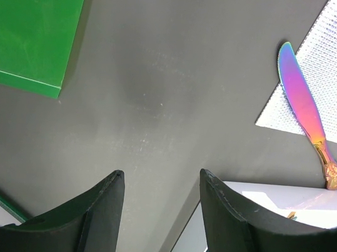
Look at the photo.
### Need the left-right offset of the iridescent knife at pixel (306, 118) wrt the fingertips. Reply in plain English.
Looks like 12.8 cm to the right.

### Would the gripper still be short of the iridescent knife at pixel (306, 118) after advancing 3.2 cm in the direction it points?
yep

